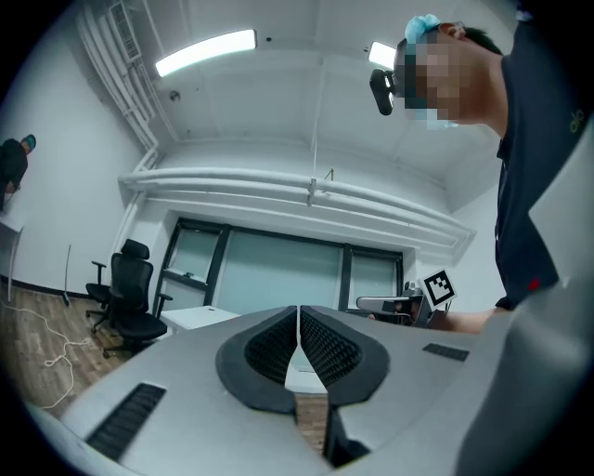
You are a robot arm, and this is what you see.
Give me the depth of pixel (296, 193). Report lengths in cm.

About 138.7 cm

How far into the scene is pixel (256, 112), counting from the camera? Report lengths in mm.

About 1635 mm

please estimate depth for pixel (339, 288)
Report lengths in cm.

About 174.0 cm

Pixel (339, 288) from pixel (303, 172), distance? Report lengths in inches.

About 65.1 in

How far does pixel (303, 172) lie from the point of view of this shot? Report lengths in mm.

About 1857 mm

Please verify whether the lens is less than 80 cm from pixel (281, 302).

No

